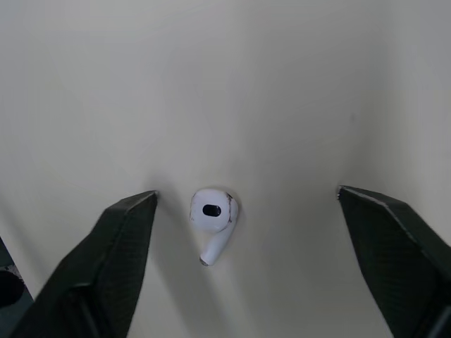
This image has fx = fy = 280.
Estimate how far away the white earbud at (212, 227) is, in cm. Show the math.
True size: about 1.4 cm
Edge pixels: (195, 227), (234, 227)
Size in pixels = 234 - 195 = 39 px
Depth = focal length * true size / size in pixels = 280 * 1.4 / 39 = 10.1 cm
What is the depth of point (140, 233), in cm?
8.2
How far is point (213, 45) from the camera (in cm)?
8.7
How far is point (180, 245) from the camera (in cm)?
10.6
